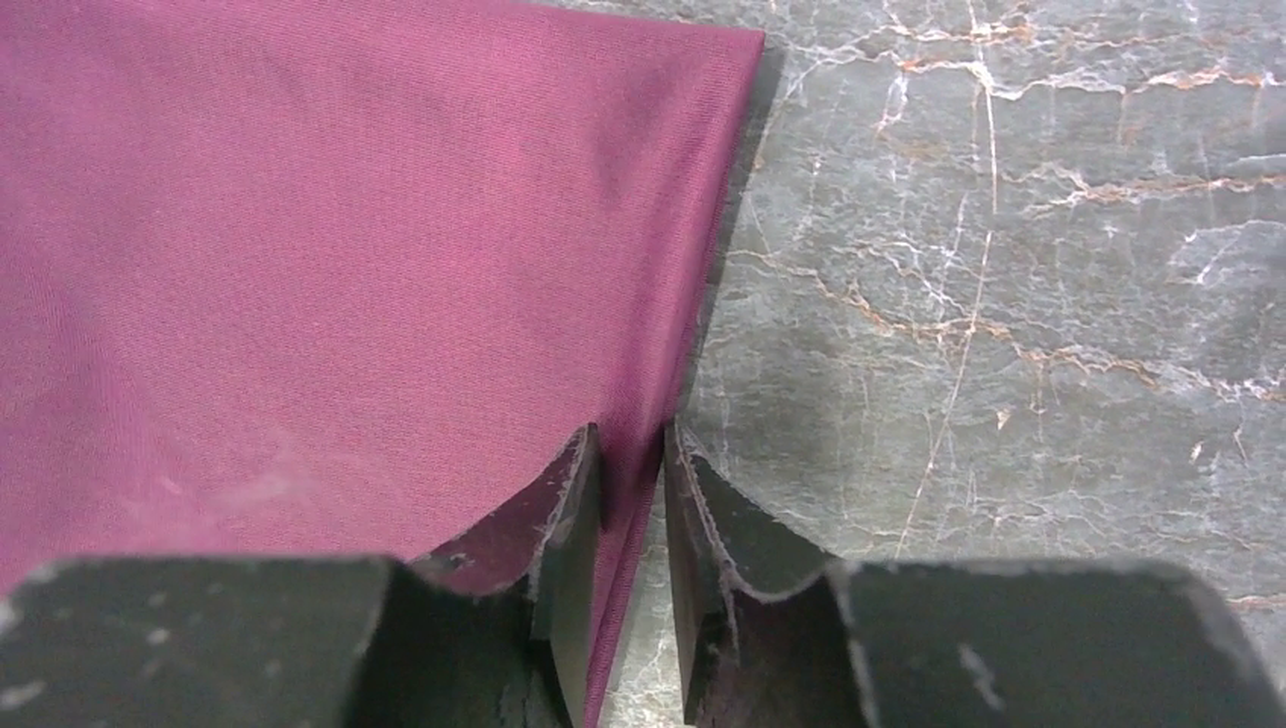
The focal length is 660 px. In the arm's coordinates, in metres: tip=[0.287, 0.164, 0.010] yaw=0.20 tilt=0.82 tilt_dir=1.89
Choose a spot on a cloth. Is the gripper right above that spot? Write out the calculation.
Cloth: pixel (360, 205)
Where the gripper would land: (633, 438)
Gap right in the image ≈ -0.066 m
Gap up in the image ≈ 0.054 m
Image right, in the arm's axes = (cos(yaw), sin(yaw)) = (cos(0.20), sin(0.20)) = (0.980, 0.199)
Image up, in the arm's axes = (-sin(yaw), cos(yaw)) = (-0.199, 0.980)
Move = gap right × image right + gap up × image up = -0.066 × (0.980, 0.199) + 0.054 × (-0.199, 0.980) = (-0.075, 0.040) m
Target = tip + move = (0.287, 0.164) + (-0.075, 0.040) = (0.212, 0.204) m
Distance to move = √((-0.075)² + 0.040²) = 0.085 m
Lined up (within 0.02 m)? 0.085 ≥ 0.02, so no
